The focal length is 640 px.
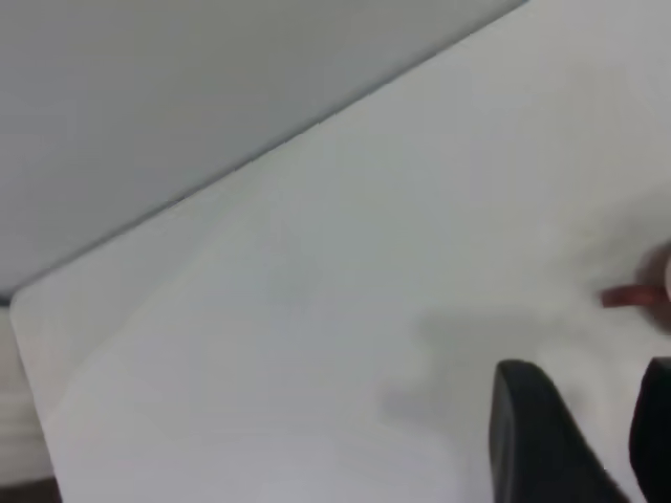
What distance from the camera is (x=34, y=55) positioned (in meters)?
0.47

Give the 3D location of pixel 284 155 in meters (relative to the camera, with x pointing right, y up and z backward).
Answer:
(-0.064, 0.114, -0.705)

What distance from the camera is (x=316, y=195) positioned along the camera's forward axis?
2.245 feet

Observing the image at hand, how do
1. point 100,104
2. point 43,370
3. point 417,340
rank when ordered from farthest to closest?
point 43,370
point 417,340
point 100,104

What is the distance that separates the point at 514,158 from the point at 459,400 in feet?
0.78

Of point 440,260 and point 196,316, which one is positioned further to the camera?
point 196,316

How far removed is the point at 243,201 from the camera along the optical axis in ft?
2.33

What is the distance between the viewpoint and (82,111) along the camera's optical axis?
1.791ft

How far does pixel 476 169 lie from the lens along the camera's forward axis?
2.078 ft

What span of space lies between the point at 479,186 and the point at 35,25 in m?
0.40

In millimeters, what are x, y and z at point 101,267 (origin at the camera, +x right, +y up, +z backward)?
(-282, -10, -755)

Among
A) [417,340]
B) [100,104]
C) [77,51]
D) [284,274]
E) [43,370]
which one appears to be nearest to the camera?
[77,51]

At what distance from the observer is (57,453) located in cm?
73.1

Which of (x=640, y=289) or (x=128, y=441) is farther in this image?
(x=128, y=441)

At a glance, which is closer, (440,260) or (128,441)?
(440,260)

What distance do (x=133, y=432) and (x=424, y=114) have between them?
0.46 metres

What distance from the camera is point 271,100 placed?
25.05 inches

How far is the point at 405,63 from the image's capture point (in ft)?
2.19

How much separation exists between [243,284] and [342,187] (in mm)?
149

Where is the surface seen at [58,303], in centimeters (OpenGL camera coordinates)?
(-33.6, -5.2, -76.5)

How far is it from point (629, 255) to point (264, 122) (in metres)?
0.38

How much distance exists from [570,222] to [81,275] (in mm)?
547

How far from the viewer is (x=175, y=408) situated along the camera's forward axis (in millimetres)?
693
